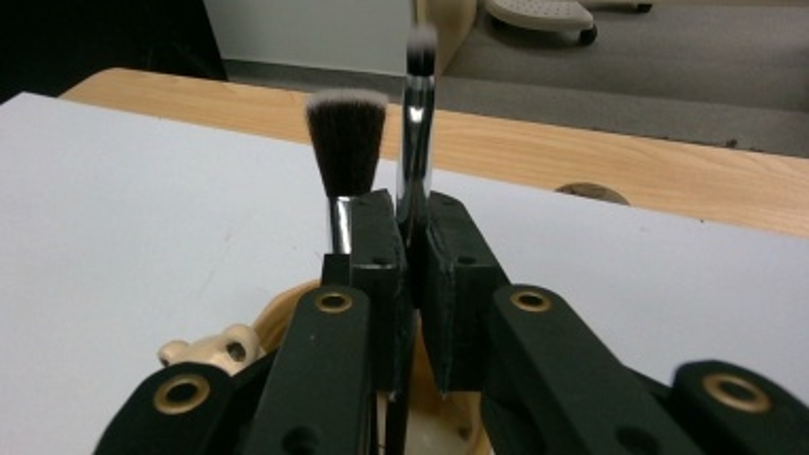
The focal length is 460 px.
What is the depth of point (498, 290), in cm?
7.4
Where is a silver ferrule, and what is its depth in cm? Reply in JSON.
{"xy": [409, 219], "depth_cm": 9.6}
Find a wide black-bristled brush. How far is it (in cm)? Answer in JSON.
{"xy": [344, 111], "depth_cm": 11.0}
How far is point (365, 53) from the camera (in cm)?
145.2
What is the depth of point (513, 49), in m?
1.66
